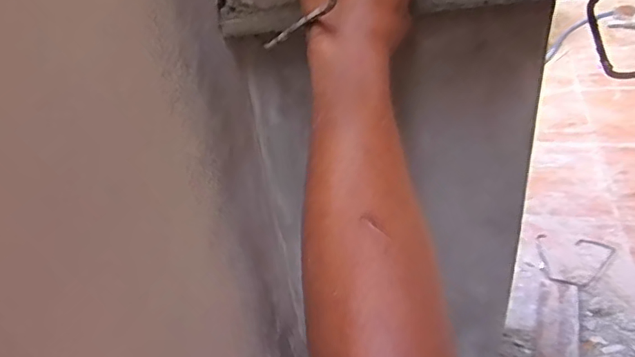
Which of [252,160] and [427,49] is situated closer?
[427,49]

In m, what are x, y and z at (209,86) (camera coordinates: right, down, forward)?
(-0.090, -0.076, 0.419)

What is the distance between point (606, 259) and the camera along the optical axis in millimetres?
1133

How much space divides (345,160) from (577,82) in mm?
1883

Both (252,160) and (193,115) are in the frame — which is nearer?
(193,115)

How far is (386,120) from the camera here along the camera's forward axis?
29.5 centimetres

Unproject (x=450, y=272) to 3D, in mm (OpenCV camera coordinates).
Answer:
(150, 106, 576)

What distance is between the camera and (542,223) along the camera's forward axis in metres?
1.25

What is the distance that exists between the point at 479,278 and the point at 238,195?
284 mm

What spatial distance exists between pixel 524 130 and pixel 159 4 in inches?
12.97

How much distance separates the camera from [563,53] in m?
2.15

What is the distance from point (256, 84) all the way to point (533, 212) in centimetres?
100.7

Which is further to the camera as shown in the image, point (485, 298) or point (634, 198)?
point (634, 198)

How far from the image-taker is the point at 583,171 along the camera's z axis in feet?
4.68

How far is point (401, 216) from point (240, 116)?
27.3cm

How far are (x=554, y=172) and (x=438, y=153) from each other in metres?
1.03

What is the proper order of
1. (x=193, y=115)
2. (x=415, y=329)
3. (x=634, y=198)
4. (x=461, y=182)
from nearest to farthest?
(x=415, y=329), (x=193, y=115), (x=461, y=182), (x=634, y=198)

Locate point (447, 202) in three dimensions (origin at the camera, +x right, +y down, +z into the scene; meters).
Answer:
(0.137, 0.025, 0.539)

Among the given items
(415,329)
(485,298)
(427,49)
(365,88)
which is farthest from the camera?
(485,298)

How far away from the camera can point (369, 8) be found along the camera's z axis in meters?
0.33

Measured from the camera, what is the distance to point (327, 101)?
30.0 centimetres

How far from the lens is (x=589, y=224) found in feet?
4.04

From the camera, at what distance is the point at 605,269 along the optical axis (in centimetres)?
110.8
